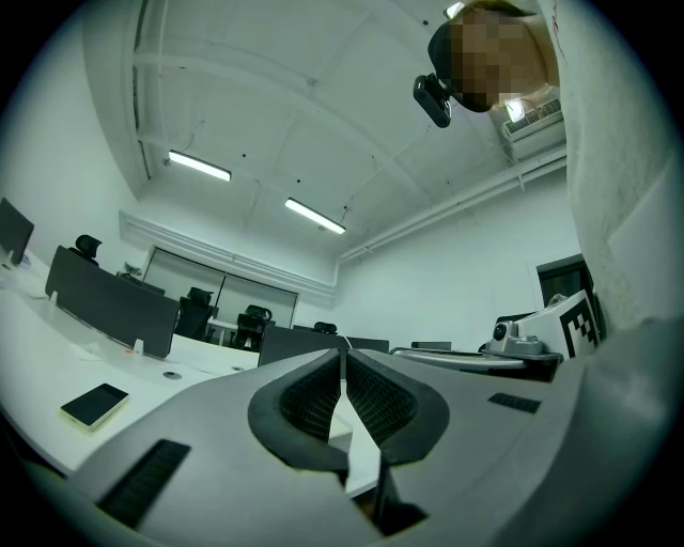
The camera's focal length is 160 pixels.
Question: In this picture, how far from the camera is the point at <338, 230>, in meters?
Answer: 2.941 meters.

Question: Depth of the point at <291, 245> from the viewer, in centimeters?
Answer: 385.7 centimeters.

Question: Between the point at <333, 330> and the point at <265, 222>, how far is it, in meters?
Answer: 2.918 meters.

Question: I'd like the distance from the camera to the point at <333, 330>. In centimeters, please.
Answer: 275.4 centimeters.

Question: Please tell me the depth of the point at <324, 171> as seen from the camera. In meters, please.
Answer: 2.506 meters.

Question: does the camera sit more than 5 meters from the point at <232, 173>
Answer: No.

